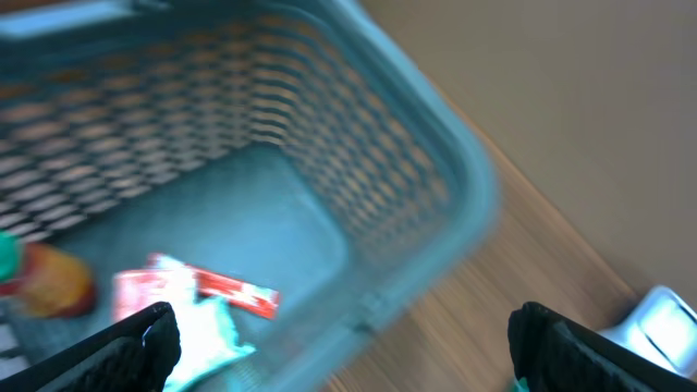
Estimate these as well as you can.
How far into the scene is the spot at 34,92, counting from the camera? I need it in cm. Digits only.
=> 26.1
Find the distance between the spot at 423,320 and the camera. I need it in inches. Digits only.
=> 20.4
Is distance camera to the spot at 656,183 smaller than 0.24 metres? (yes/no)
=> No.
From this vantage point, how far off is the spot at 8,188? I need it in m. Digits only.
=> 0.309
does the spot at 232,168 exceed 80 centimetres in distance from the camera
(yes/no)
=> No.
